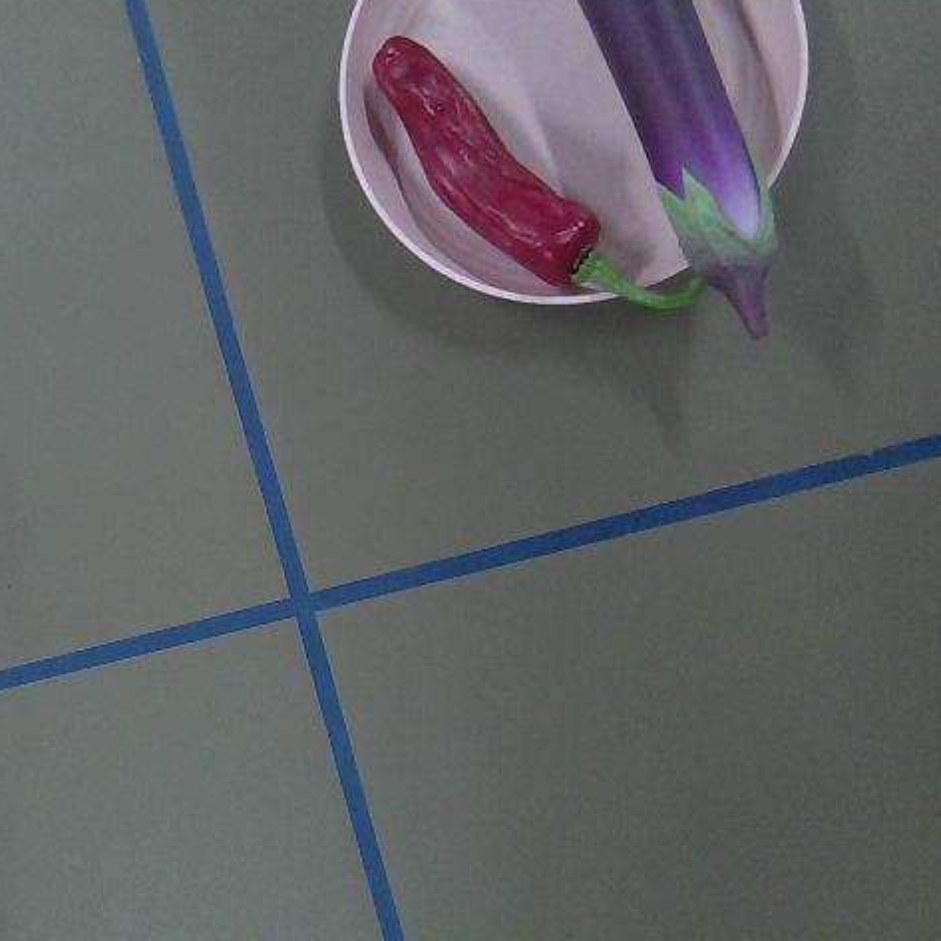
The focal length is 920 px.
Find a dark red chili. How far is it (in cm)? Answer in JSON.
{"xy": [538, 225], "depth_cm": 39.6}
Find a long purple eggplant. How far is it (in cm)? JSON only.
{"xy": [649, 34], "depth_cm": 35.1}
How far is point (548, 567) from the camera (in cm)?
42.7
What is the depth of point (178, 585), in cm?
45.1
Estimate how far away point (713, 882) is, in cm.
42.3
